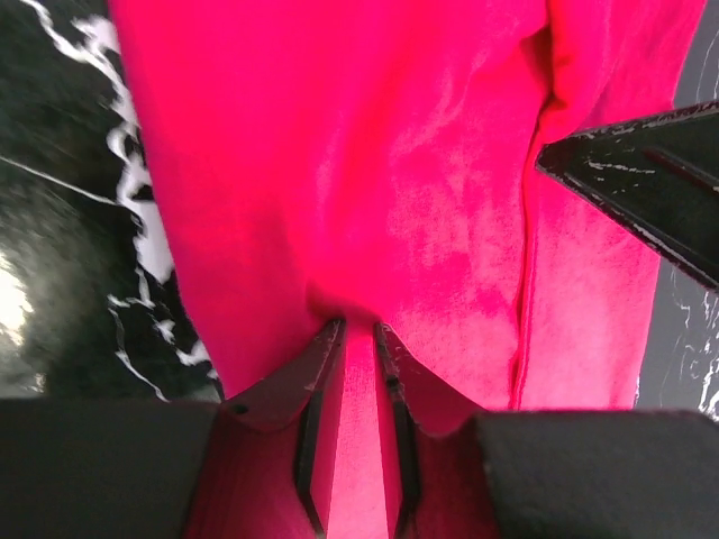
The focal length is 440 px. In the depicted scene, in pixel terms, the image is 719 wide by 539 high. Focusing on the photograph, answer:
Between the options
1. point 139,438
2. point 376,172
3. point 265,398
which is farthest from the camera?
point 376,172

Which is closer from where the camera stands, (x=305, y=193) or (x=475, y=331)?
(x=305, y=193)

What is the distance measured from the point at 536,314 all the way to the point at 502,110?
90 mm

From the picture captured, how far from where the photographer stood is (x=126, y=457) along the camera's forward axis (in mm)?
32

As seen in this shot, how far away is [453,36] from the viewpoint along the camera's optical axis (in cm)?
12.9

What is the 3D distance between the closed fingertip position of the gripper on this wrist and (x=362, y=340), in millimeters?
4

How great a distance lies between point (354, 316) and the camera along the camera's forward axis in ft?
0.47

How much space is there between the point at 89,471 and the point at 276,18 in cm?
10.8

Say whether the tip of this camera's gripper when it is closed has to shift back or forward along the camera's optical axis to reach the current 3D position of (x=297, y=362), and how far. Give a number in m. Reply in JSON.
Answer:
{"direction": "back", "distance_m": 0.046}

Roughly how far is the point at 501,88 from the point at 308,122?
74 millimetres

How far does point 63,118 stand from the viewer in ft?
0.33

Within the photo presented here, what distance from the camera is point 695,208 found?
135 mm

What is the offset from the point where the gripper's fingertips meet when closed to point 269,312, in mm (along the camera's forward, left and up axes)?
(-20, 25, 8)

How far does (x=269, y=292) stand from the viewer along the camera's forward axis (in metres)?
0.13

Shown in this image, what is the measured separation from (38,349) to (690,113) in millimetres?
195

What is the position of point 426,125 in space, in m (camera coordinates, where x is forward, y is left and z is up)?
(0.136, -0.020, 0.046)

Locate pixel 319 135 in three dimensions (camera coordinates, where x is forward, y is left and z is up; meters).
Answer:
(0.120, 0.011, 0.038)

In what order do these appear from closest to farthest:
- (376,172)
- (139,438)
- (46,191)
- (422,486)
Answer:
(139,438), (422,486), (46,191), (376,172)

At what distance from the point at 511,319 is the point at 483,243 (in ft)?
0.13

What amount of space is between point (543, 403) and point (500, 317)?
6.6cm

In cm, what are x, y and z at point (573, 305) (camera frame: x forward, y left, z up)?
(20.5, -10.0, -1.5)

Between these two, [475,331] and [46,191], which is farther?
[475,331]

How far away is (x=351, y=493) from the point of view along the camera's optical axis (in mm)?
166

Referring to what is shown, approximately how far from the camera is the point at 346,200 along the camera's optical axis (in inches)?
5.12

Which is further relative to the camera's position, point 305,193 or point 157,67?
point 305,193

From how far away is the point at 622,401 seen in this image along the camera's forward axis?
254mm

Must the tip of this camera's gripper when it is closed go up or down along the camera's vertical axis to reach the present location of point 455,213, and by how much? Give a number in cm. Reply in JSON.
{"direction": "up", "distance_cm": 4.0}
